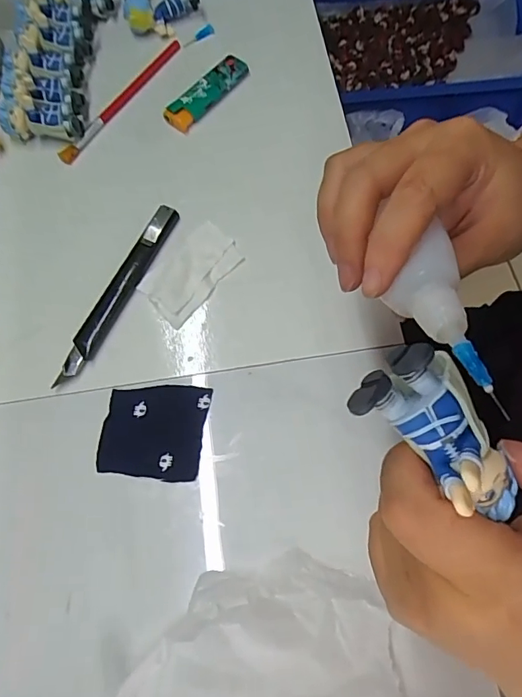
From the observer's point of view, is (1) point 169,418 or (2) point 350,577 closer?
(2) point 350,577

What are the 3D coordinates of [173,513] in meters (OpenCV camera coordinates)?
(-0.050, 0.094, 0.274)

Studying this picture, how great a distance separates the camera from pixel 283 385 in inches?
11.89

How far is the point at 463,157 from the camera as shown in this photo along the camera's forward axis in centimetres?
17.8

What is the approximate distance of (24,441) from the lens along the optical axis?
11.56 inches

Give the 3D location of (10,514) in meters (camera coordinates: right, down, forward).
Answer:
(-0.146, 0.097, 0.280)

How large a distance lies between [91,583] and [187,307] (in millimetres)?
171

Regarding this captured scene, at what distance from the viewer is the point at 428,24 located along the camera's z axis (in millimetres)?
942

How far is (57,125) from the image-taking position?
0.359 m

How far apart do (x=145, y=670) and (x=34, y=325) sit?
0.715ft

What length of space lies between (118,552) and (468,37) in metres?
1.092

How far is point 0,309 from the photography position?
327 millimetres

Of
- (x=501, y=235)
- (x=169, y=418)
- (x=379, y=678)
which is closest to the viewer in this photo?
(x=501, y=235)

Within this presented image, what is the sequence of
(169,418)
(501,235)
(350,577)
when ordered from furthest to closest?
(169,418), (350,577), (501,235)

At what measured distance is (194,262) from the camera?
0.331m

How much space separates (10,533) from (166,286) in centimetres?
17.4

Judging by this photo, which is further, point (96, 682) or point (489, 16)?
point (489, 16)

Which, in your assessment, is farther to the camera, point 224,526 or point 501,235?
point 224,526

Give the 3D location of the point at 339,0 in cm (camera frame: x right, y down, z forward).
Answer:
(15.3, -68.0, 94.1)

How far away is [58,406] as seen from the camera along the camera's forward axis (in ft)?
0.989

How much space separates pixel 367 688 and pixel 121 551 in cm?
14.2

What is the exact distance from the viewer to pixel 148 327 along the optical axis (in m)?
0.321

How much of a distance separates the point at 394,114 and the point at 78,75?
0.570 metres
